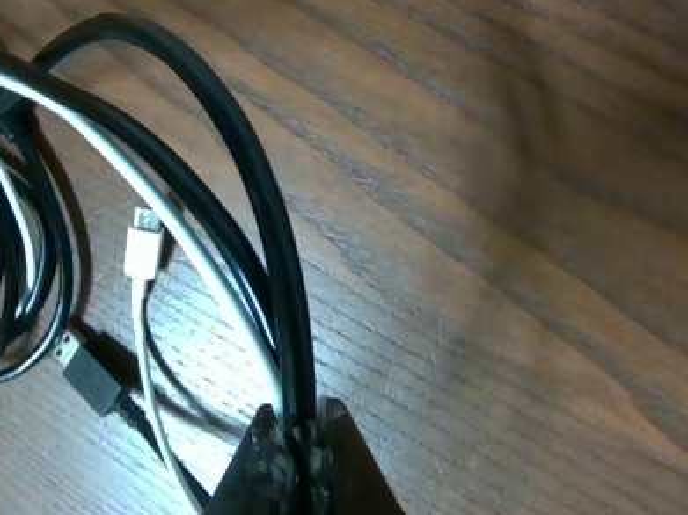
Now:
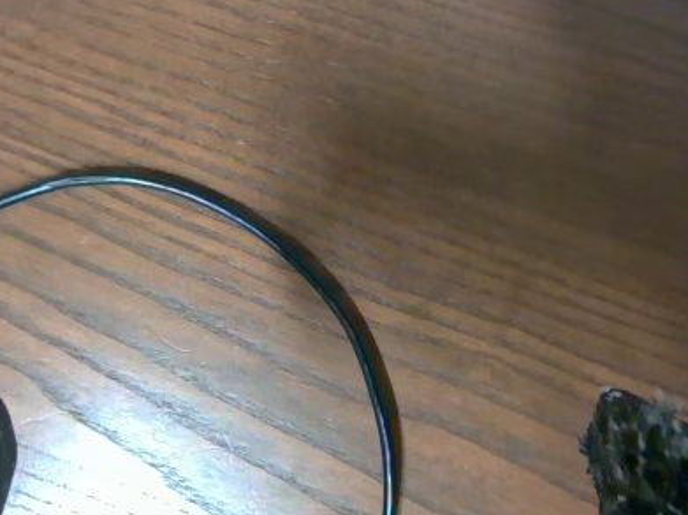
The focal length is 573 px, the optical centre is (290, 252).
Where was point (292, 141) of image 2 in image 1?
out of view
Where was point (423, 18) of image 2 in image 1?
out of view
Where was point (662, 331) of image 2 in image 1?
out of view
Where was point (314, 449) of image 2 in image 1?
[528, 249]
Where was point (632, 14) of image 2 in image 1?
out of view
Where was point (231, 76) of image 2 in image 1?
out of view
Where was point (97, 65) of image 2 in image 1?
out of view
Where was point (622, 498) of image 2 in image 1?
on the gripper
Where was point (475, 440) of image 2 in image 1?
out of view
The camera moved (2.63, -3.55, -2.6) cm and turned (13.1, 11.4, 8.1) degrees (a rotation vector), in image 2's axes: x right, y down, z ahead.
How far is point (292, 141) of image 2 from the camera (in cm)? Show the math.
Same point in image 1: out of view, so can't triangulate
Estimated depth ~ 18.9 cm
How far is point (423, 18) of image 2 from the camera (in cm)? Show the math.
Same point in image 1: out of view, so can't triangulate
Estimated depth ~ 18.8 cm
